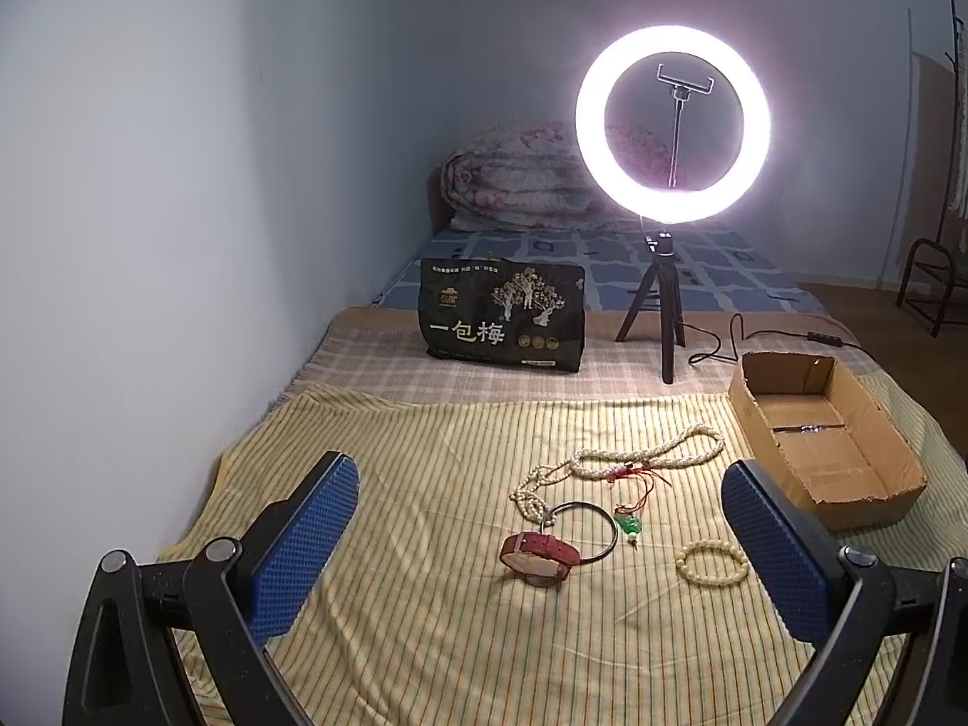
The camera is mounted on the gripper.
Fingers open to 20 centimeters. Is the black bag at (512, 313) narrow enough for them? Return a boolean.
True
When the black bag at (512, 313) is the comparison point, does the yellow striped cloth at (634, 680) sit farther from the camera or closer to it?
Closer
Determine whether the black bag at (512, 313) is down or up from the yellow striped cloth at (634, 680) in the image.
Up
